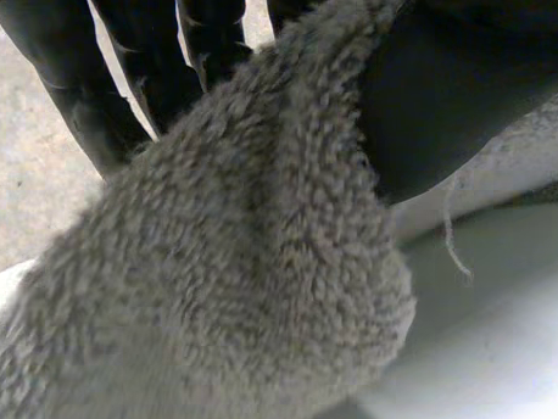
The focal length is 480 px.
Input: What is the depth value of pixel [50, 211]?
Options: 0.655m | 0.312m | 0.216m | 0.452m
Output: 0.655m
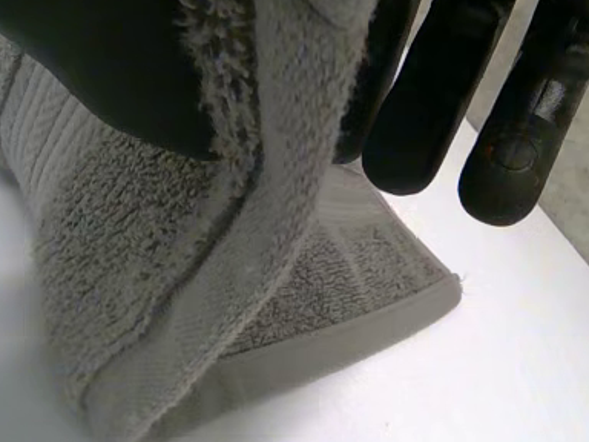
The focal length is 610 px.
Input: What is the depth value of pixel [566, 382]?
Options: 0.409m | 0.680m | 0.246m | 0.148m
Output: 0.409m
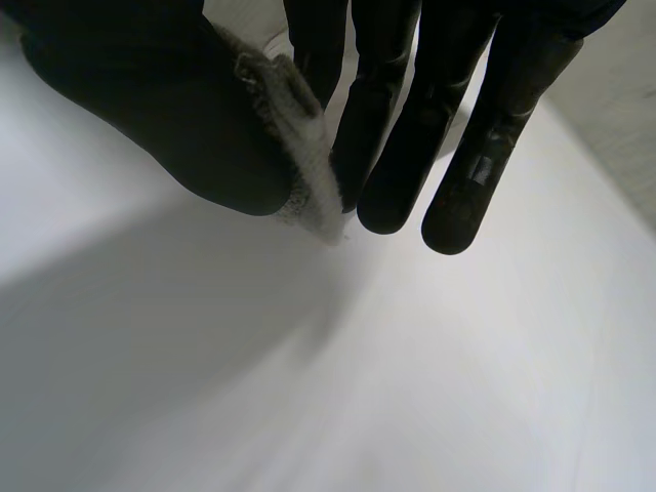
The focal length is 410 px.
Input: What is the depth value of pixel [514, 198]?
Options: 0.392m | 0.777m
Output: 0.392m
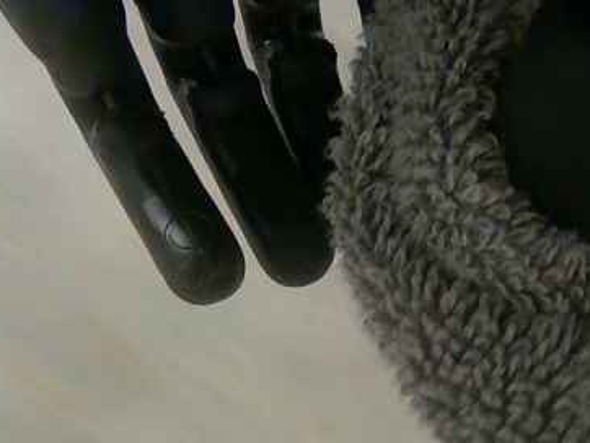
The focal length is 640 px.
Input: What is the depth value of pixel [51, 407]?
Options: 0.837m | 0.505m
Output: 0.505m
